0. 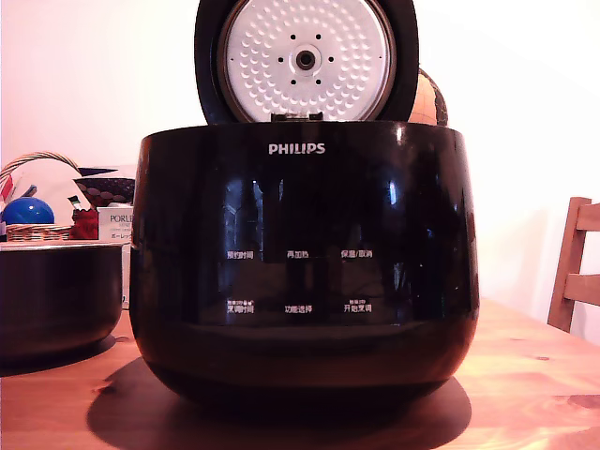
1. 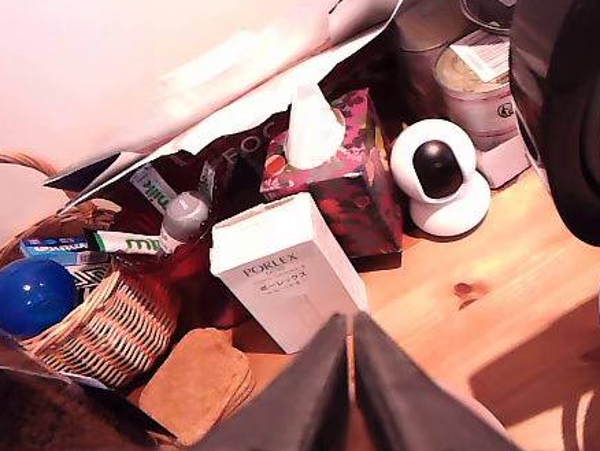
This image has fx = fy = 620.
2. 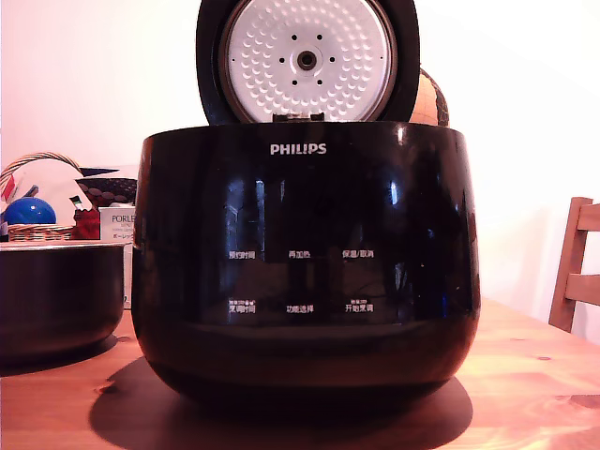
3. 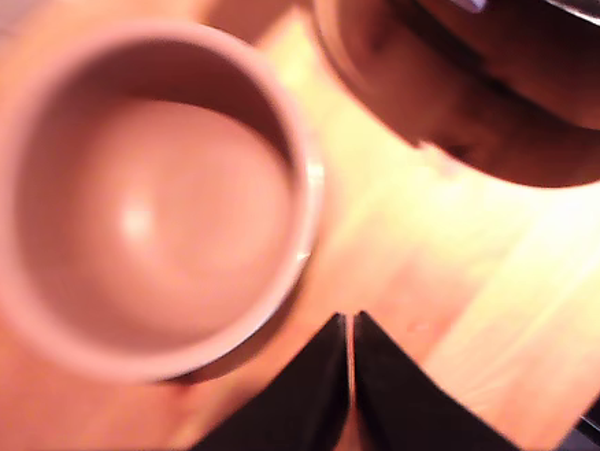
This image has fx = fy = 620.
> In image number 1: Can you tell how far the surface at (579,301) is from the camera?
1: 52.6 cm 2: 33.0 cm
1: 52.6 cm
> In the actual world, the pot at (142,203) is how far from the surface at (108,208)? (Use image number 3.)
2.2 cm
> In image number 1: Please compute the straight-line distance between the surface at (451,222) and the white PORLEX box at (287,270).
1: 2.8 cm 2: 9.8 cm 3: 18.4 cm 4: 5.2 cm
3: 18.4 cm
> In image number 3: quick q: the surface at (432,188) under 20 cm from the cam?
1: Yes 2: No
2: No
